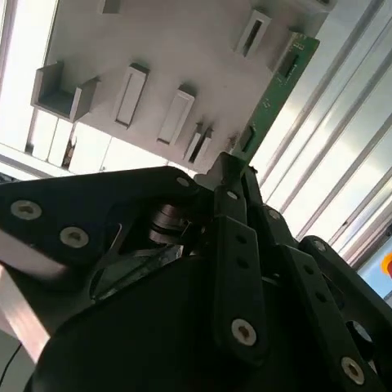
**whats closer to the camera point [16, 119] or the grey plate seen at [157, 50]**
the grey plate seen at [157, 50]

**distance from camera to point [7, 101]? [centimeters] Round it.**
32 centimeters

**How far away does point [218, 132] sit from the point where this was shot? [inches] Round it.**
12 inches

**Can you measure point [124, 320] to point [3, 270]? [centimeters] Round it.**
3 centimeters

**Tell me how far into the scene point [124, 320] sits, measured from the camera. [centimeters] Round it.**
7 centimeters

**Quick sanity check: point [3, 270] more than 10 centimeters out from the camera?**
no

